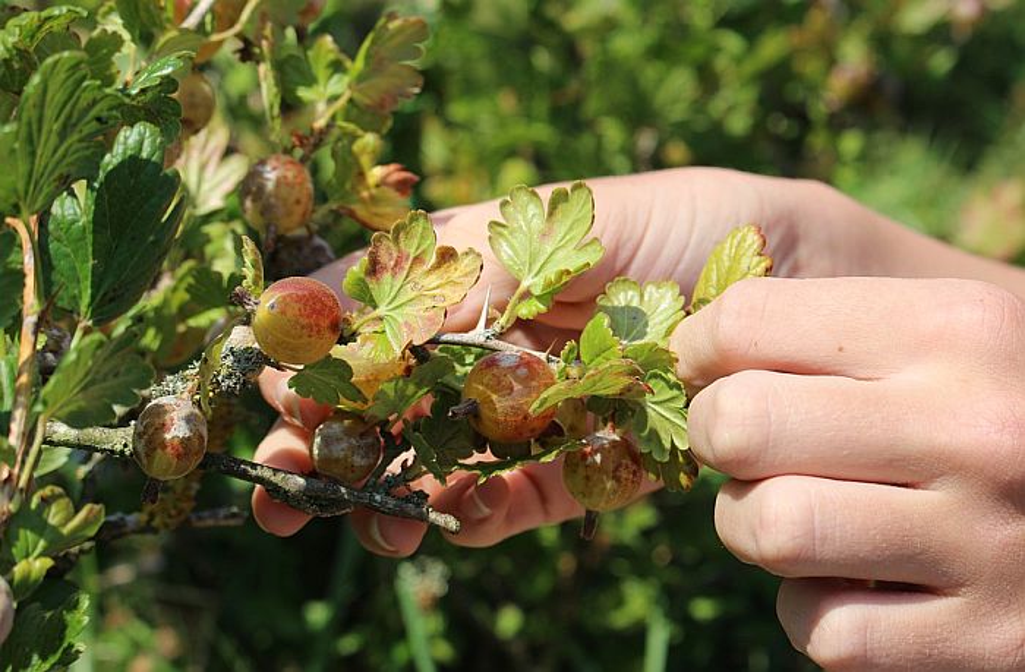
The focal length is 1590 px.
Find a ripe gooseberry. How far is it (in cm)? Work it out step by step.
Position in the image: (508, 396)
Edge pixels: (508, 353), (510, 442)
Span in the image = sqrt((510 - 508)**2 + (442 - 353)**2) = 89 px
True span ~ 1.6 cm
Distance from the camera = focal length * true span / span in the image = 1590 * 1.6 / 89 = 28.6 cm
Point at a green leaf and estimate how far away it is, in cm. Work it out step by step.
Position in the image: (114, 229)
Edge pixels: (79, 315), (157, 131)
Span in the image = sqrt((157 - 79)**2 + (315 - 131)**2) = 200 px
True span ~ 3.5 cm
Distance from the camera = focal length * true span / span in the image = 1590 * 3.5 / 200 = 27.8 cm
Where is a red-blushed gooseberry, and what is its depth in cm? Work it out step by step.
Position in the image: (297, 321)
Edge pixels: (261, 349), (333, 292)
Span in the image = sqrt((333 - 261)**2 + (349 - 292)**2) = 92 px
True span ~ 1.6 cm
Distance from the camera = focal length * true span / span in the image = 1590 * 1.6 / 92 = 27.7 cm
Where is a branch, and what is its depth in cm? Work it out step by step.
Position in the image: (262, 475)
Edge pixels: (49, 428), (459, 524)
Span in the image = sqrt((459 - 49)**2 + (524 - 428)**2) = 421 px
True span ~ 7.7 cm
Distance from the camera = focal length * true span / span in the image = 1590 * 7.7 / 421 = 29.1 cm
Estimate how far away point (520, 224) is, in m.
0.302
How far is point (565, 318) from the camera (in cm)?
37.1
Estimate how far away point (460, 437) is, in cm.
29.6
